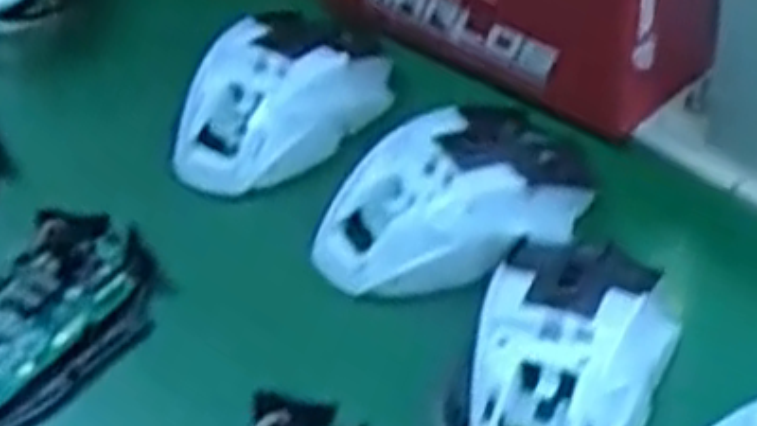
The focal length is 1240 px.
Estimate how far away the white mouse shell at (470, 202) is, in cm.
48.2
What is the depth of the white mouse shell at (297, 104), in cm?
54.0
